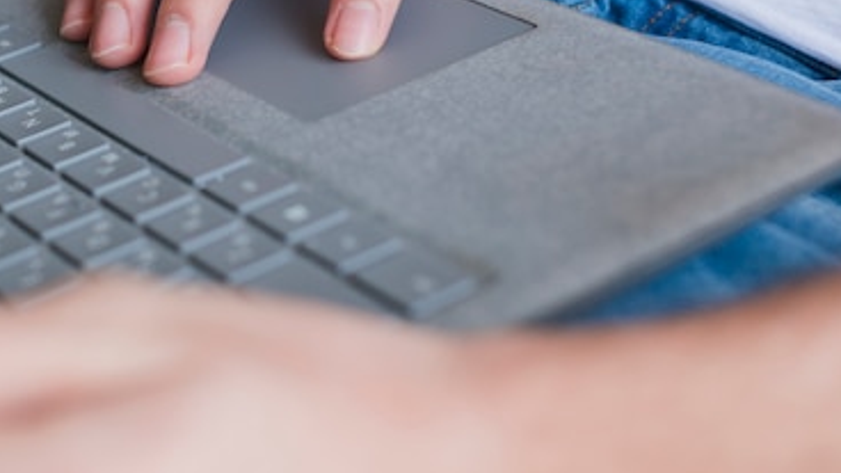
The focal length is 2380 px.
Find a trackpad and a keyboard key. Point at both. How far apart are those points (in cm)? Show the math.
Trackpad: at (298, 26), depth ≈ 69.9 cm
Keyboard key: at (311, 286), depth ≈ 57.4 cm
Offset in the image plane ≈ 6.2 cm
Depth offset = 69.9 − 57.4 = 12.5 cm
Straight-line distance = √(offset in the image plane² + depth offset²) = √(6.2² + 12.5²) = 14.0 cm
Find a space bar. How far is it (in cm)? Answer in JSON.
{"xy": [122, 113], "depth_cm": 65.9}
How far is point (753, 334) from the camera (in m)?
0.53
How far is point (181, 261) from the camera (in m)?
0.59
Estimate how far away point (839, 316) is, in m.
0.54
